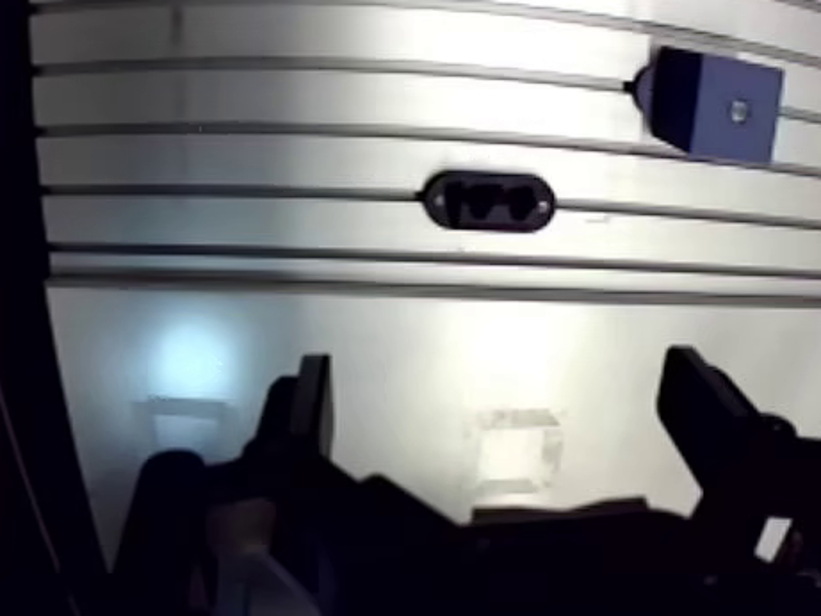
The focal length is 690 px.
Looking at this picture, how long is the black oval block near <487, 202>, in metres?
0.110 metres
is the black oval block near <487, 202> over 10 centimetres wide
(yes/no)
no
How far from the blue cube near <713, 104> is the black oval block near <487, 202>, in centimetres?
18.7 centimetres
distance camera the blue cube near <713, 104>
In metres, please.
0.432 metres
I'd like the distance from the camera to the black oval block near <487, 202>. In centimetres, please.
51.2 centimetres
